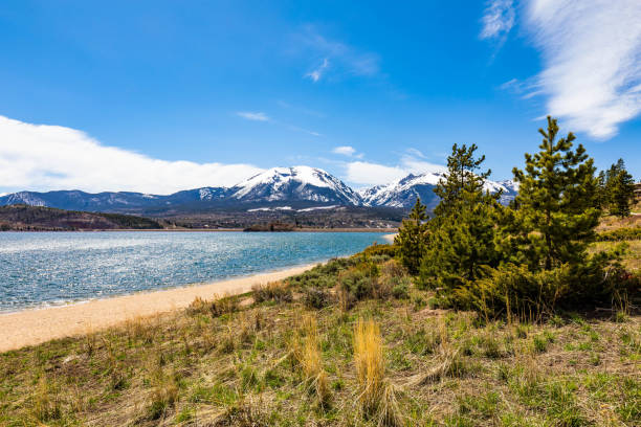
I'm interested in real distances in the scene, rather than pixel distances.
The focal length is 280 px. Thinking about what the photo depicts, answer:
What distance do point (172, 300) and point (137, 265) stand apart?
84.1 ft

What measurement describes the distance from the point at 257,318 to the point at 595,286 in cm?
976

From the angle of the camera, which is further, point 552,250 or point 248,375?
point 552,250

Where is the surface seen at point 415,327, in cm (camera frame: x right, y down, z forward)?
(255, 306, 747)

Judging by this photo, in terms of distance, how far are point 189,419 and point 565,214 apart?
9.31m

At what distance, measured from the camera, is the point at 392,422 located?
3.72m

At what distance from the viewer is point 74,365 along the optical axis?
7953 millimetres

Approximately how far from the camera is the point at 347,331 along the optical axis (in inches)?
301

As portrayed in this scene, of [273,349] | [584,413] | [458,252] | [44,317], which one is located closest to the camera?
[584,413]

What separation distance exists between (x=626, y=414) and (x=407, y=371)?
2792 millimetres

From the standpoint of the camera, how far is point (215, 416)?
4078 mm

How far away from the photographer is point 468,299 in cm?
831

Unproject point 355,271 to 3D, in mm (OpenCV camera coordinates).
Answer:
(2146, 3555, 16953)

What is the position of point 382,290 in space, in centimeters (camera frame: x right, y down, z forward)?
(272, 335, 1208)

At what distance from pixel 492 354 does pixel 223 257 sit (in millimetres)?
45300

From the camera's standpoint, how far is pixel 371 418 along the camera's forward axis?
12.6ft

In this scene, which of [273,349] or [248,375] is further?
[273,349]

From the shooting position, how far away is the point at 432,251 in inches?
467

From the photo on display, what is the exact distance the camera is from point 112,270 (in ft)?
114

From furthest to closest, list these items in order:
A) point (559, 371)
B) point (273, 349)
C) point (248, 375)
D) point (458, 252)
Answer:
point (458, 252) → point (273, 349) → point (248, 375) → point (559, 371)

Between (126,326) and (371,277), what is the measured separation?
10.9 meters

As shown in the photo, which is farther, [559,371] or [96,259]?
[96,259]

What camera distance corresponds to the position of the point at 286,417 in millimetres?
4074
